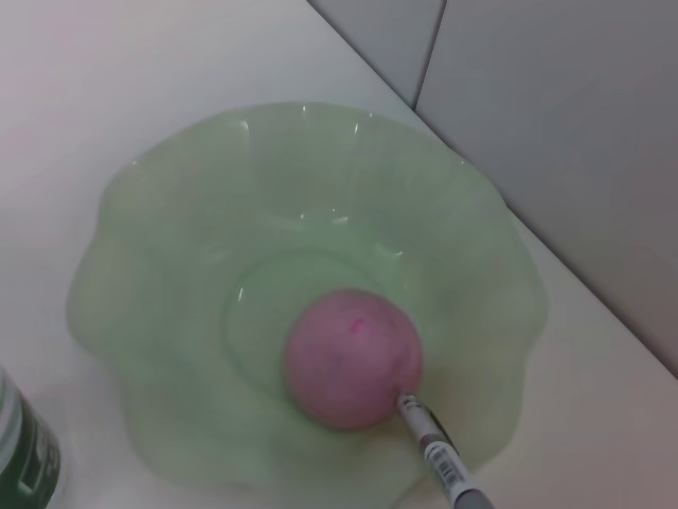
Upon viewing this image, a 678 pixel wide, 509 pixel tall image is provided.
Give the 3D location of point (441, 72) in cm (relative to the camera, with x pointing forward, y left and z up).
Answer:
(40.4, -6.0, 11.5)

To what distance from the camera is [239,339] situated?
332 millimetres

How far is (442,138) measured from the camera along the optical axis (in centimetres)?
43.6

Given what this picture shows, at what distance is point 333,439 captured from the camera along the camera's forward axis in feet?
1.024

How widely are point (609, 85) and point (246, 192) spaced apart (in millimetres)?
191

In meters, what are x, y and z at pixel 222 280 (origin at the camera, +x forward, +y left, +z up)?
(0.344, 0.066, -0.013)

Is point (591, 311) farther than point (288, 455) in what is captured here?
Yes

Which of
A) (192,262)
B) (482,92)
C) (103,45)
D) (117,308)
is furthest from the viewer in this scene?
(103,45)

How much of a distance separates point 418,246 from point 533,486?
13.6 centimetres

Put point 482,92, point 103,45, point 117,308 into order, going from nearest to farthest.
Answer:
point 117,308 → point 482,92 → point 103,45

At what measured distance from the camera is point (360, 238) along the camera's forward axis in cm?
37.5

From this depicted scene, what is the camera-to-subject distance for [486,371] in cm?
31.1

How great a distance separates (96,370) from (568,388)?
243 millimetres

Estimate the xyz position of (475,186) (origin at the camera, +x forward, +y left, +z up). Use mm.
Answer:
(342, -69, 37)

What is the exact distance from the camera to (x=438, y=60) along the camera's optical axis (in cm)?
40.2

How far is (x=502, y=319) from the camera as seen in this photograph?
0.321 meters

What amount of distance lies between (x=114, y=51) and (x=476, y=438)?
0.341 m

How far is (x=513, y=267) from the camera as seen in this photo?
0.329m

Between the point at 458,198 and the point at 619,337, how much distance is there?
0.403 ft

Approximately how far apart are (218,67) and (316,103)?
12.1 cm

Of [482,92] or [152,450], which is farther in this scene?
[482,92]

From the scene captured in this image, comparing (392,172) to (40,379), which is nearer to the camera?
(40,379)

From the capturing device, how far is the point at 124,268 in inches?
12.02
